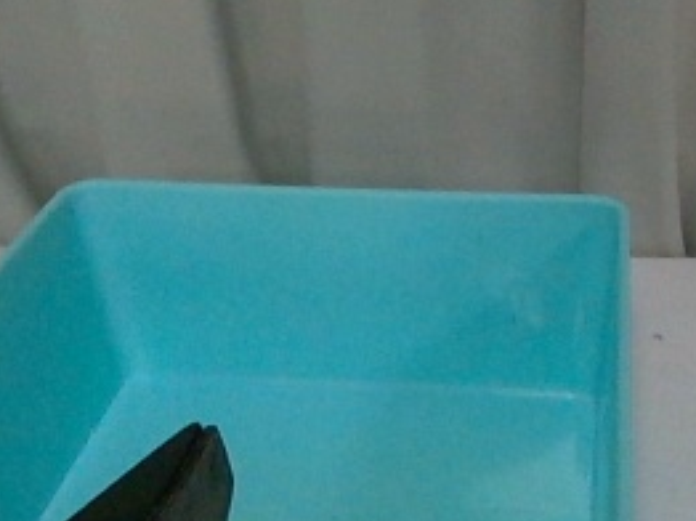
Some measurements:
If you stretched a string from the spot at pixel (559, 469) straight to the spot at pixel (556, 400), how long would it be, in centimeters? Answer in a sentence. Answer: It's about 4.4 cm.
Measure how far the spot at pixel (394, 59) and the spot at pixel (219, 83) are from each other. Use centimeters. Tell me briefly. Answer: Estimated: 8.9 cm.
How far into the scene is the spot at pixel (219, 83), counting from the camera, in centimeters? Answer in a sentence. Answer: The camera is 54.0 cm from the spot at pixel (219, 83).
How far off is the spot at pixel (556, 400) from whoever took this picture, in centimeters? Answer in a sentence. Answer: The camera is 48.4 cm from the spot at pixel (556, 400).
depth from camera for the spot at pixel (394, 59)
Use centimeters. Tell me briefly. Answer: 51.6 cm, roughly.
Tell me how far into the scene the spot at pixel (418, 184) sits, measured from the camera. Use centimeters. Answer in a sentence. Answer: The camera is 56.1 cm from the spot at pixel (418, 184).
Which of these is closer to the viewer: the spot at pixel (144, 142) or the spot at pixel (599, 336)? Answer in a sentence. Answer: The spot at pixel (599, 336) sits closer.
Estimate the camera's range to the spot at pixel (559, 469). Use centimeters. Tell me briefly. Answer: 44.9 cm or so.
